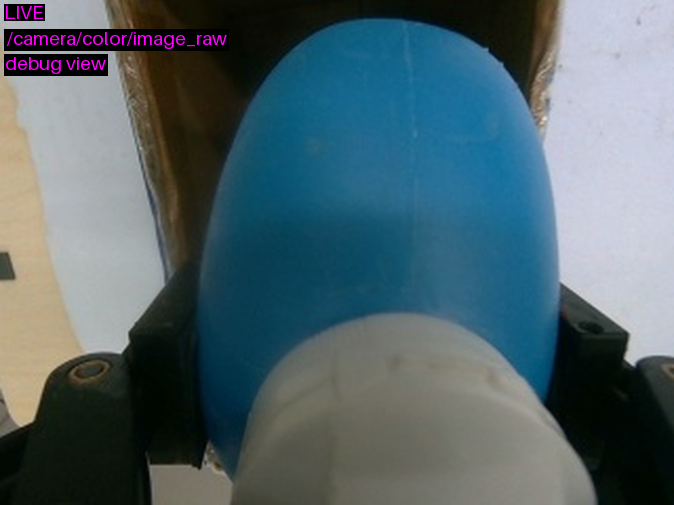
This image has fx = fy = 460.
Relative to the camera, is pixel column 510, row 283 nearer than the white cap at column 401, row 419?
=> no
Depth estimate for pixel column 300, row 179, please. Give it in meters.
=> approximately 0.068 metres
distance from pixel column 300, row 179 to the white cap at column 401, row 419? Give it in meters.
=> approximately 0.036 metres
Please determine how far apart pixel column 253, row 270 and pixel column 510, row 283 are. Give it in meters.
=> approximately 0.039 metres
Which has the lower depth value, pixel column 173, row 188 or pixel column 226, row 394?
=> pixel column 226, row 394
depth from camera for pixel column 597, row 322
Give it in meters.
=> approximately 0.082 metres
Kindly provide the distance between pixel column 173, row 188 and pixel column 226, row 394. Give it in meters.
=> approximately 0.067 metres
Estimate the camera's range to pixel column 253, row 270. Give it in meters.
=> approximately 0.069 metres
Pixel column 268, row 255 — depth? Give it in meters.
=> approximately 0.068 metres
